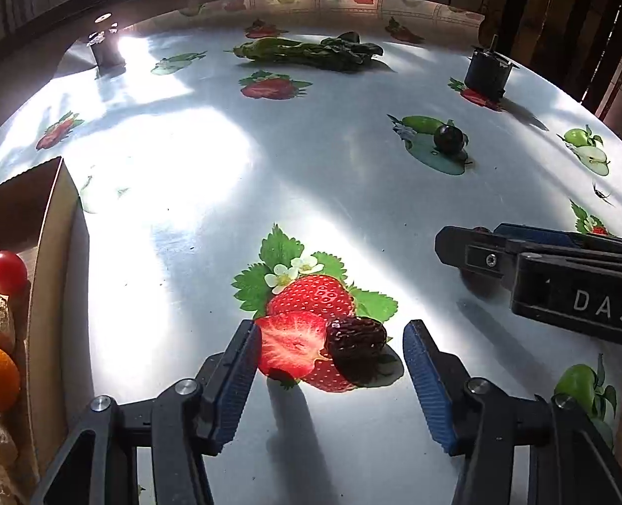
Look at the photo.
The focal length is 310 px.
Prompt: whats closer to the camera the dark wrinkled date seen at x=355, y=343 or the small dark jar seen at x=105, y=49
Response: The dark wrinkled date.

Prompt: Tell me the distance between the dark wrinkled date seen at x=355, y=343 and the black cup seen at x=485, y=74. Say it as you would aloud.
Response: Thirty-nine centimetres.

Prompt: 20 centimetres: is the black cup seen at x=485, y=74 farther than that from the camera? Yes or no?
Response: Yes.

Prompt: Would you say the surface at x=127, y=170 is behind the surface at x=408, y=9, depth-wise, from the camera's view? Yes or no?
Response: No.

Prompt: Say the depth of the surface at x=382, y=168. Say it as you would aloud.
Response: Twenty-one centimetres.

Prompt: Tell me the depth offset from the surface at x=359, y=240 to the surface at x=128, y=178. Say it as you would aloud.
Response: Three centimetres.

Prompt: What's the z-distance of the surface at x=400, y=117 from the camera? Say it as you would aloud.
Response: Twenty-six centimetres.

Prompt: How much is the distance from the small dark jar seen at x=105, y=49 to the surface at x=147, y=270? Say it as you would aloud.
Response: Fifty-one centimetres.

